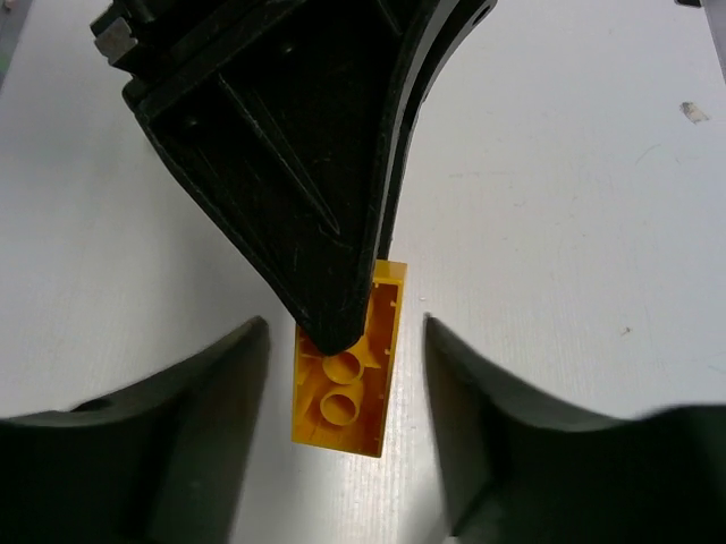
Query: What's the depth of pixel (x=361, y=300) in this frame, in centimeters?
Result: I'd estimate 12.5 cm.
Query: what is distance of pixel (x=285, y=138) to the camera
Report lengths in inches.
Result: It's about 4.5 in away.
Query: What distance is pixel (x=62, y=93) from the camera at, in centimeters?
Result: The depth is 36.9 cm.
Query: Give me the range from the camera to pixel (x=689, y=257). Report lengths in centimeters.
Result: Roughly 40.1 cm.
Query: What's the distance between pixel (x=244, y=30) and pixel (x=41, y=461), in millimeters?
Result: I get 91 mm.
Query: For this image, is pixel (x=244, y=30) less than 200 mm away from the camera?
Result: yes
